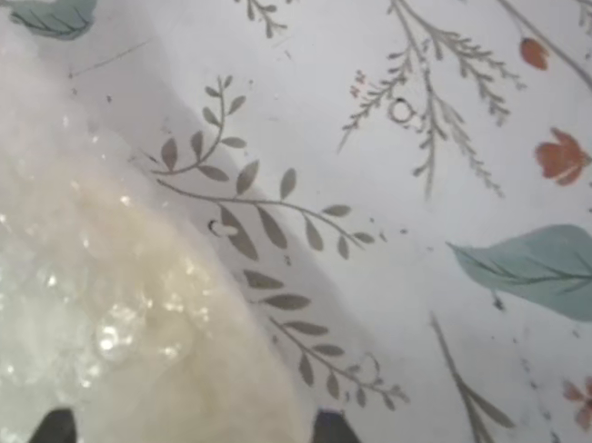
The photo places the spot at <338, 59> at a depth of 6.1 inches.
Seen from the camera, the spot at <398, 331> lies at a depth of 5.9 inches.
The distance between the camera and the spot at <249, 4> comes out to 6.0 inches.
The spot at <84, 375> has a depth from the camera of 4.9 inches.
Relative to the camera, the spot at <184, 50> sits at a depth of 5.9 inches.
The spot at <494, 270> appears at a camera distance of 6.0 inches.
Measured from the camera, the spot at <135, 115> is 5.8 inches away.
